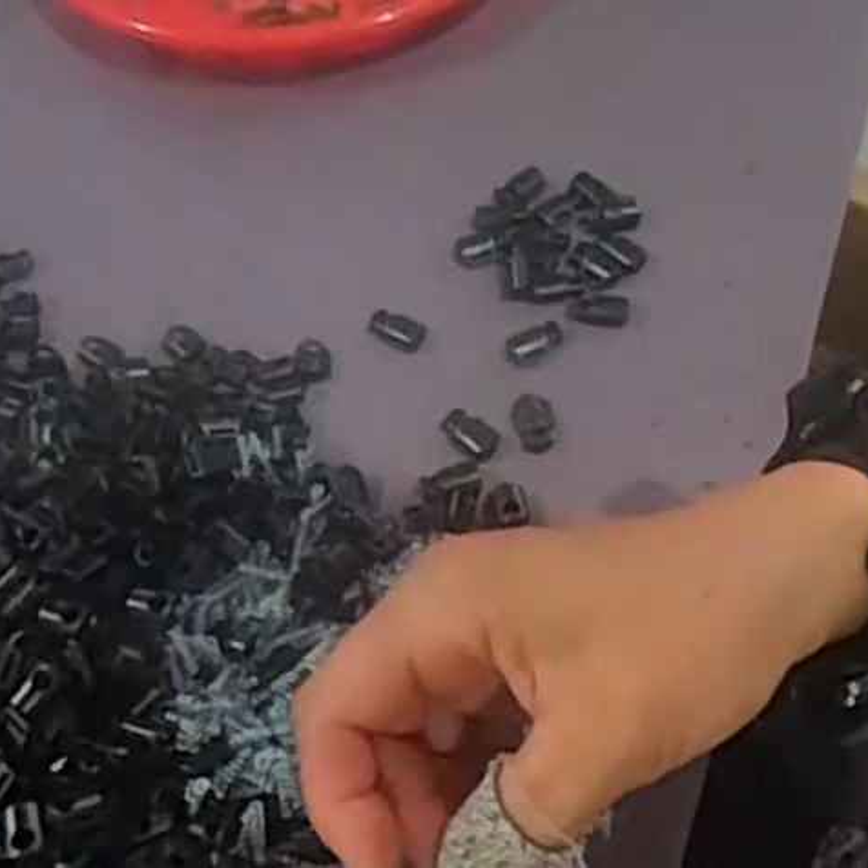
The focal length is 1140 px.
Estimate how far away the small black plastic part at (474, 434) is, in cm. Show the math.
Edge pixels: (444, 417), (495, 451)
True size ≈ 2.2 cm
Size in the image = sqrt((495 - 444)^2 + (451 - 417)^2) = 61 px
Depth = focal length * true size / size in the image = 1140 * 2.2 / 61 = 41.1 cm
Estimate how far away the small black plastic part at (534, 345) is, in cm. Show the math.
Edge pixels: (506, 357), (561, 329)
True size ≈ 2.3 cm
Size in the image = sqrt((561 - 506)^2 + (357 - 329)^2) = 62 px
Depth = focal length * true size / size in the image = 1140 * 2.3 / 62 = 42.3 cm
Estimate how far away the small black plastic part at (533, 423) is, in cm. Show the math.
Edge pixels: (533, 393), (533, 453)
True size ≈ 2.1 cm
Size in the image = 453 - 393 = 60 px
Depth = focal length * true size / size in the image = 1140 * 2.1 / 60 = 39.9 cm
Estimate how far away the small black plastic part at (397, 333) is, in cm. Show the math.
Edge pixels: (370, 316), (422, 344)
True size ≈ 2.2 cm
Size in the image = sqrt((422 - 370)^2 + (344 - 316)^2) = 59 px
Depth = focal length * true size / size in the image = 1140 * 2.2 / 59 = 42.5 cm
